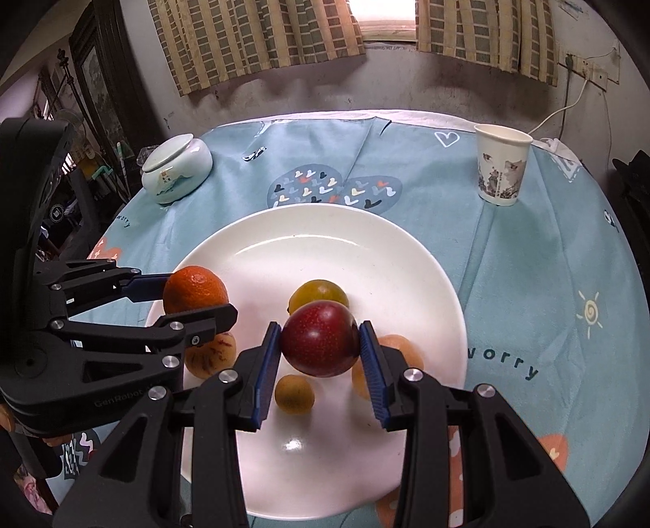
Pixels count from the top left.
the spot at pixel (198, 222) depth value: 12.1in
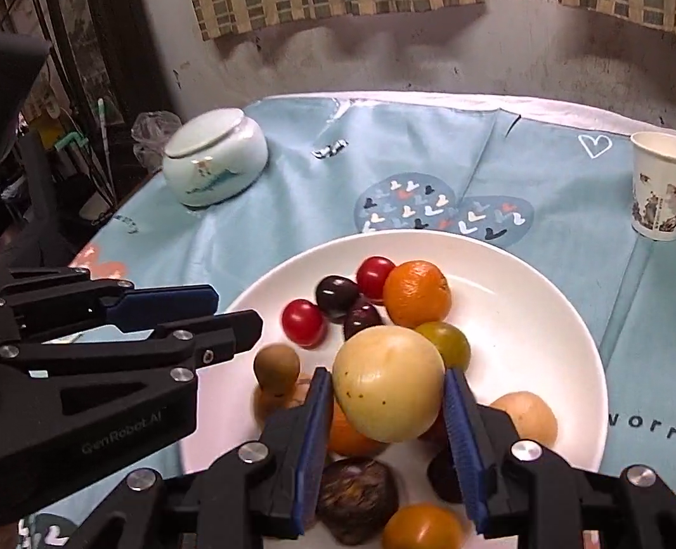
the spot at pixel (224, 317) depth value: 5.9in
